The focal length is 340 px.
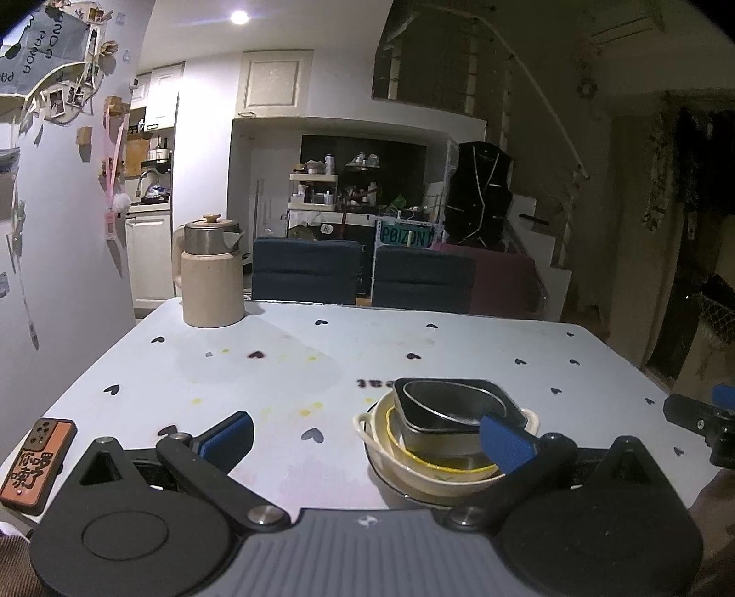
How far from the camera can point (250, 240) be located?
2553 mm

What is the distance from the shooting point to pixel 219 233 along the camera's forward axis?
1.998 ft

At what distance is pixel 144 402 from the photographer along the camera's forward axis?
41.7 cm

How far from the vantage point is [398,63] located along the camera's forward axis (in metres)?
1.694

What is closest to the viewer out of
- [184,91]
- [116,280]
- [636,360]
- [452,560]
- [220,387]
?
[452,560]

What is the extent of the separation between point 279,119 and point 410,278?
1538 mm

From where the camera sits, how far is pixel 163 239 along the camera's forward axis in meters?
2.104

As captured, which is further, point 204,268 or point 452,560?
point 204,268

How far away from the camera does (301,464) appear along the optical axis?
370 mm

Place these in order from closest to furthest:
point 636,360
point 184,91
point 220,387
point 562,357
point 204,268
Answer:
point 220,387
point 204,268
point 562,357
point 184,91
point 636,360

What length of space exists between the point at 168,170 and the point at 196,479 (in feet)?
9.021

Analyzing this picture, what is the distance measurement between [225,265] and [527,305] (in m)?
2.266

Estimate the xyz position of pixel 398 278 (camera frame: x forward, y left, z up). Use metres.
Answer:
(1.190, -0.114, 0.199)

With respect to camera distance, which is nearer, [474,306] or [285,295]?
[285,295]

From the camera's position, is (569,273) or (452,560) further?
(569,273)

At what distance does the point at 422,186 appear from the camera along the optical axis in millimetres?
2410

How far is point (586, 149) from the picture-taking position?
2053 mm

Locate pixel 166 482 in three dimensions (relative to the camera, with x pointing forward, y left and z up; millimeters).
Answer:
(82, 59, -43)

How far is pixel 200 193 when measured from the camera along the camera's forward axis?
6.469ft

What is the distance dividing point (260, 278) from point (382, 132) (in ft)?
5.188

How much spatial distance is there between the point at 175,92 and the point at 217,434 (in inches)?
104.34

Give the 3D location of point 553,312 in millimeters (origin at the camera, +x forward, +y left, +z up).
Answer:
(2496, -1520, 193)

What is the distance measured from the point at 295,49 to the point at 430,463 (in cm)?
238.1
